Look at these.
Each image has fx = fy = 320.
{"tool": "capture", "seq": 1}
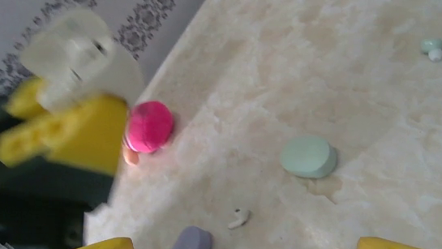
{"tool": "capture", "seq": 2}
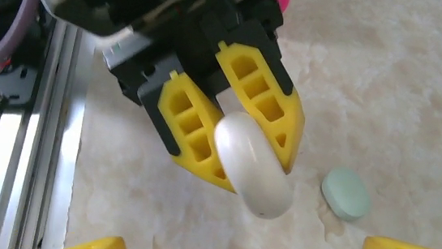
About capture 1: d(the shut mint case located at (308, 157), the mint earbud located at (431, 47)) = 16 cm
